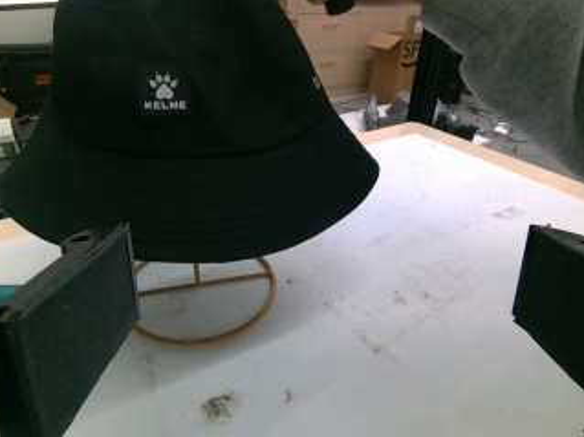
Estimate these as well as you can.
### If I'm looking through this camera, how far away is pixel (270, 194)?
25.3 centimetres

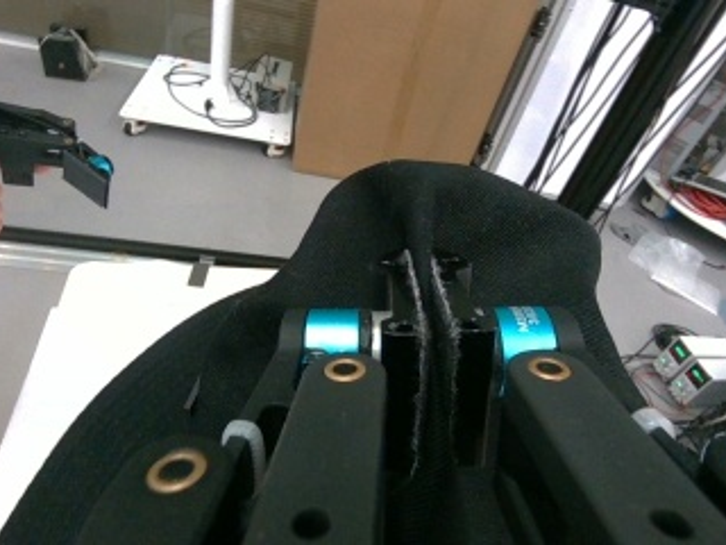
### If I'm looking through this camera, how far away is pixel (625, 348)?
178.3 centimetres

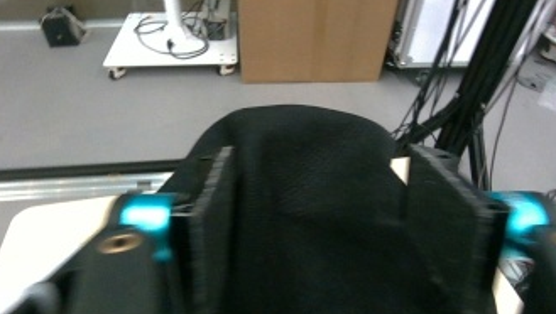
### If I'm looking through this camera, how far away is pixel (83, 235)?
46.5 centimetres

